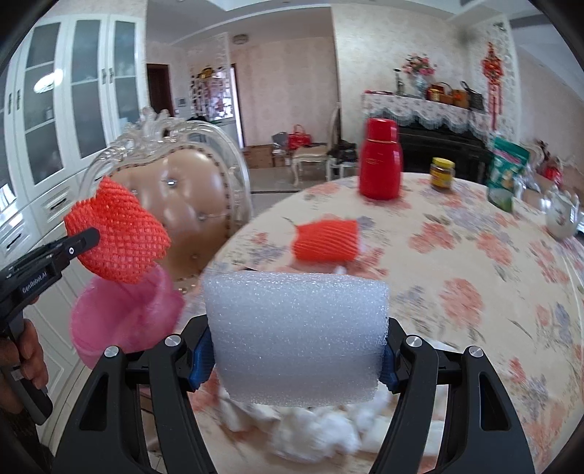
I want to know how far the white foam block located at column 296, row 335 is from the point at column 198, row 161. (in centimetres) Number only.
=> 59.6
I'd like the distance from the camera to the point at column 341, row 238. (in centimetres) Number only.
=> 37.1
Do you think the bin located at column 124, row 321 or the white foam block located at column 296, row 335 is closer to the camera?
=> white foam block
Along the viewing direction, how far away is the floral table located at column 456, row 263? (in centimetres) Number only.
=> 36.1
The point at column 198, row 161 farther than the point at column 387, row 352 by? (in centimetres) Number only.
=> 47.5
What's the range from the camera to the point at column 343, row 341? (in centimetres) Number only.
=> 8.0
